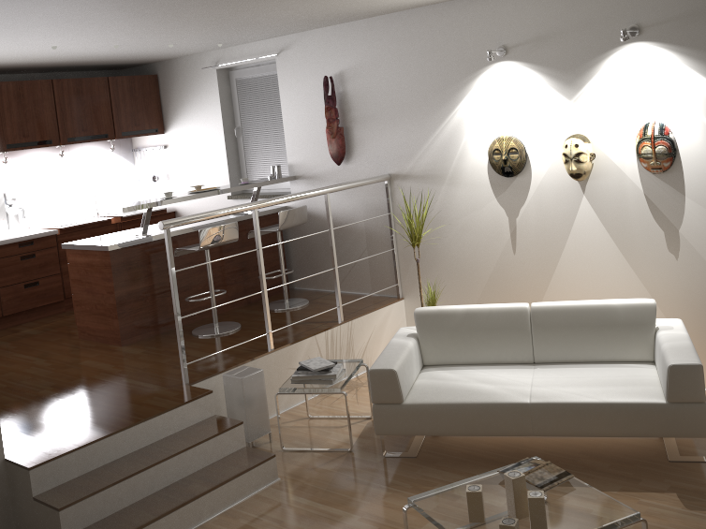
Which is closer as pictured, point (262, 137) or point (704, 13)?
point (704, 13)

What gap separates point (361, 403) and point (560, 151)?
2.26m

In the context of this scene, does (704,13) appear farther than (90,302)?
No

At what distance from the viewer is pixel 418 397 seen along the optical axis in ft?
15.8

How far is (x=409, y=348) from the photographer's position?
5136mm

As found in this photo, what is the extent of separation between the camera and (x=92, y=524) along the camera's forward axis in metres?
4.24

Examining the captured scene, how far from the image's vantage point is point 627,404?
14.6ft

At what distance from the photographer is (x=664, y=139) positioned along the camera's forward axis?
5.25 m

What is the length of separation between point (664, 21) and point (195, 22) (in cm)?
314

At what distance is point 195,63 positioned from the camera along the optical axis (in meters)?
8.08

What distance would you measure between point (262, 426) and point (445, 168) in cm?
244

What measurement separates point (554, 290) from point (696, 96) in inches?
66.9

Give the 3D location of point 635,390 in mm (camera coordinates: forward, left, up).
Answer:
(4551, -1509, -665)

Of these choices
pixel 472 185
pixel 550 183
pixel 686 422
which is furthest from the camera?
pixel 472 185

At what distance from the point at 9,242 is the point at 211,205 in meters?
1.97

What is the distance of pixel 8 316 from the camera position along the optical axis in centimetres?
746

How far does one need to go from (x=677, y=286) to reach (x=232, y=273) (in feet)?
11.9

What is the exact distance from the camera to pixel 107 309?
642 cm

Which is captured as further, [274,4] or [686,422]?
[274,4]

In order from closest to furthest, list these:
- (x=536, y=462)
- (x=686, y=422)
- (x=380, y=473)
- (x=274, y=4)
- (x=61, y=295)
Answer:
(x=536, y=462) → (x=686, y=422) → (x=380, y=473) → (x=274, y=4) → (x=61, y=295)

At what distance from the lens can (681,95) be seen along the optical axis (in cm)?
516

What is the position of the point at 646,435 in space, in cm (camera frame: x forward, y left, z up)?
(446, -153, -88)

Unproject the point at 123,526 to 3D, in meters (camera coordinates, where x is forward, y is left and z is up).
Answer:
(4.19, 1.13, -1.27)
